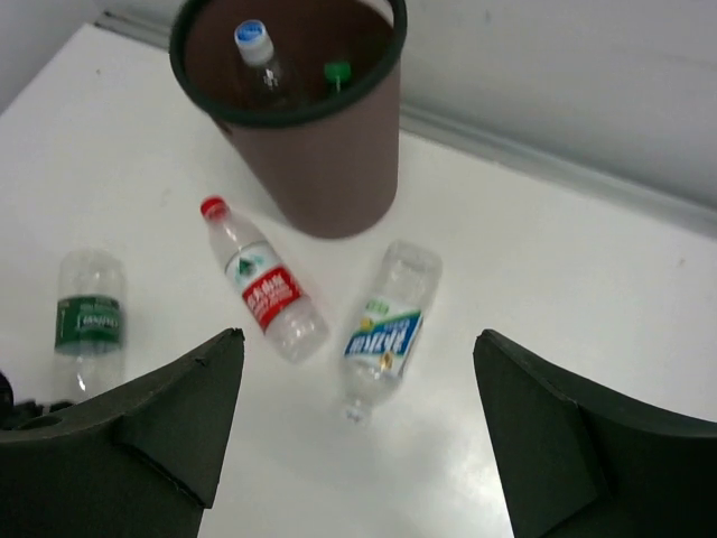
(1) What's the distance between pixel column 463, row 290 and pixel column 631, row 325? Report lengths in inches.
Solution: 7.2 inches
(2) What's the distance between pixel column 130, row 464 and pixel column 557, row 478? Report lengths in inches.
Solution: 3.2 inches
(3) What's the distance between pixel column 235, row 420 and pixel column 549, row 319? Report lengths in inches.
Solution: 14.3 inches
